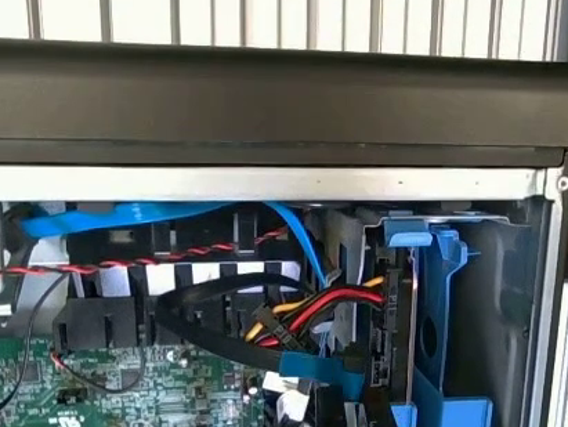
What's the front-to-back distance from the point at 380,166 to the point at 68,10, relative to the camera? 14.3 centimetres.
In three-dimensional space, how far apart are the point at 487,231 and the point at 3,51? 19.6 centimetres.
Ranking the point at 3,51 and the point at 487,231 by distance from the camera, which comes out farther? The point at 487,231.
Work out how far the point at 109,67 is from the camera's viewpoint. 17.0 centimetres.
Calculate the distance from the point at 462,115 to the point at 109,67. 11.4 centimetres.
